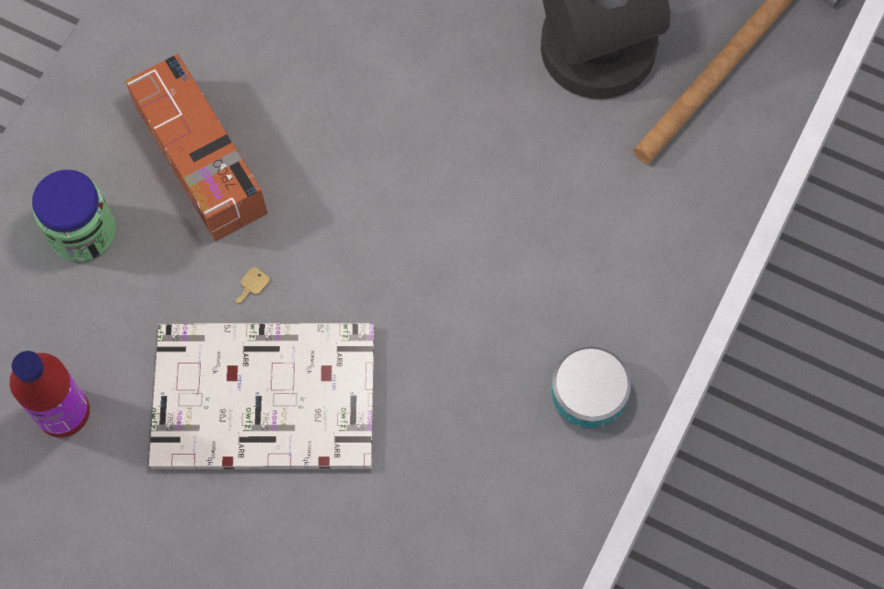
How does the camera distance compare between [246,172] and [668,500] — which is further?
[668,500]

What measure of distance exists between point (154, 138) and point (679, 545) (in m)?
1.083

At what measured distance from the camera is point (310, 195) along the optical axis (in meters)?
1.871

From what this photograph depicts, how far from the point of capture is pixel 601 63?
74.34 inches

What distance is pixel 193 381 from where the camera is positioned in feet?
5.830

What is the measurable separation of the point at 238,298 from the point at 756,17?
0.699 metres

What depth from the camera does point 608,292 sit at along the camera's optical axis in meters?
1.824

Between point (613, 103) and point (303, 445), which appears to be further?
point (613, 103)

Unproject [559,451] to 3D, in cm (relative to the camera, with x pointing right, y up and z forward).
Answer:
(12.8, -17.1, 175.7)

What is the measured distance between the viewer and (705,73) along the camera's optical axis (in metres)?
1.897

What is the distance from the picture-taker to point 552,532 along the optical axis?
1724mm

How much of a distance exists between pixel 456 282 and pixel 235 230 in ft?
0.859

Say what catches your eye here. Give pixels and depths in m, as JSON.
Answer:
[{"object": "book", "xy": [262, 397], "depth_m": 1.770}, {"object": "bottle", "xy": [49, 393], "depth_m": 1.658}]

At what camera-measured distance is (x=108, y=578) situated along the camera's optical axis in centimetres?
171.1

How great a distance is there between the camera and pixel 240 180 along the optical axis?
5.922 ft

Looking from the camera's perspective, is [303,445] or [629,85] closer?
[303,445]

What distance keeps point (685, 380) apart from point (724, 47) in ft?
2.143

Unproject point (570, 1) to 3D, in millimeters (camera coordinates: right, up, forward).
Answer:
(142, 325, 1786)
